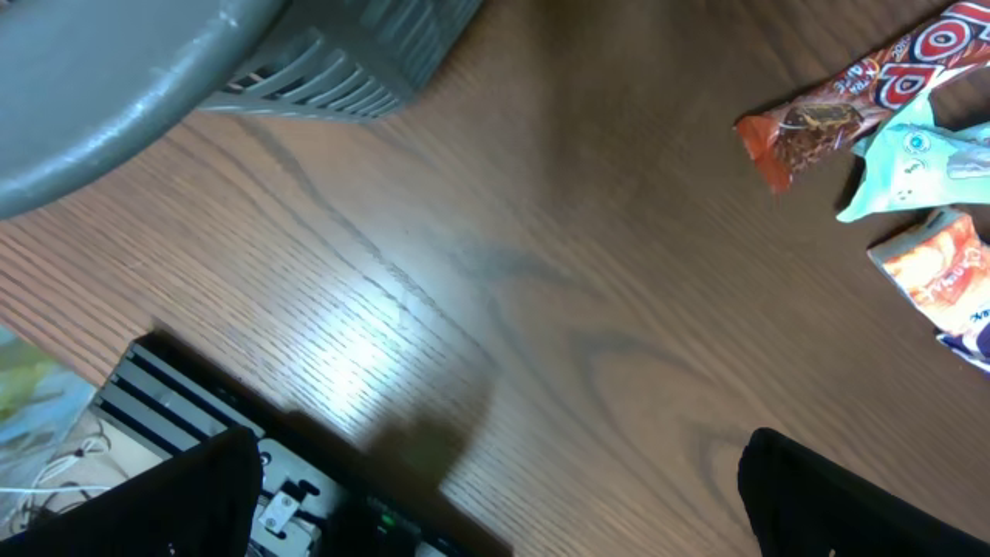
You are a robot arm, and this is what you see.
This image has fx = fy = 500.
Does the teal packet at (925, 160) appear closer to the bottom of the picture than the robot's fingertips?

No.

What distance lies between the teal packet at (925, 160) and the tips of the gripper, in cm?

The teal packet at (925, 160) is 33 cm away.

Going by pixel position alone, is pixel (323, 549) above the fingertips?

No.

